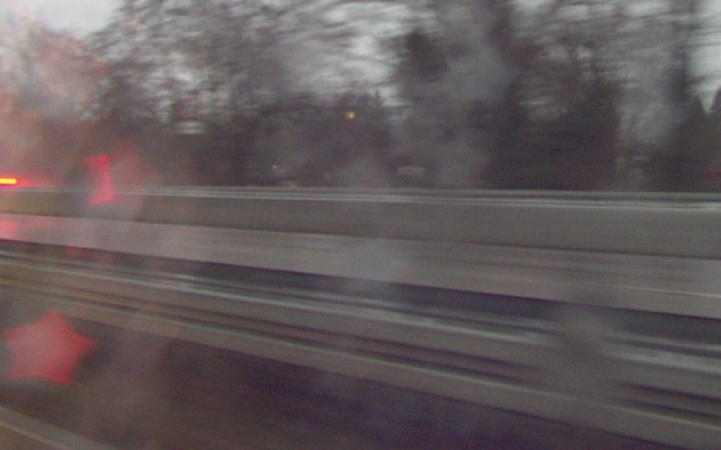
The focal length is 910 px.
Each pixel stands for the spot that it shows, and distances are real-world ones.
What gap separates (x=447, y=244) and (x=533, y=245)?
44 cm

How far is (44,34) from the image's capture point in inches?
1621

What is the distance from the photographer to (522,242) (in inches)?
150

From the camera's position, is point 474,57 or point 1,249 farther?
point 474,57

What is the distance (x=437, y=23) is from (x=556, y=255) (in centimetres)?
2484

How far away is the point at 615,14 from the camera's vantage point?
23.9m

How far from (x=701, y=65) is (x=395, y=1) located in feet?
35.9

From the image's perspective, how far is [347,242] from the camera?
4617 millimetres

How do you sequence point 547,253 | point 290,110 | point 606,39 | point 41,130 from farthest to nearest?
point 41,130 > point 290,110 > point 606,39 > point 547,253

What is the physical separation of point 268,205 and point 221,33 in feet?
19.9

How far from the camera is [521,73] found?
28844 mm

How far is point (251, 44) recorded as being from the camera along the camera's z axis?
31.9 m

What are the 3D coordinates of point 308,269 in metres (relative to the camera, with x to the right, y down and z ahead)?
(-0.66, 0.55, 12.05)

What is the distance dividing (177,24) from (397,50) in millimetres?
9822

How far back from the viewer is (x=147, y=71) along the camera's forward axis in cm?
3665

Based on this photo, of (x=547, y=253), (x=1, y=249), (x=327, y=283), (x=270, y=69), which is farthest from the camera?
(x=270, y=69)

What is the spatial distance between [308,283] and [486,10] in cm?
2157

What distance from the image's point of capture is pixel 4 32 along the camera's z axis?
4594cm

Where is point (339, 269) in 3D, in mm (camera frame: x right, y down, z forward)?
(-261, 556, 12079)

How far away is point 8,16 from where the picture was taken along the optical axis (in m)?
44.9

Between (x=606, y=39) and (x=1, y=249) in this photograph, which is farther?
(x=606, y=39)

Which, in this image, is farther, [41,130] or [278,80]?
[41,130]

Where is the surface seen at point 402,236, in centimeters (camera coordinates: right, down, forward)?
(21, 5, 429)
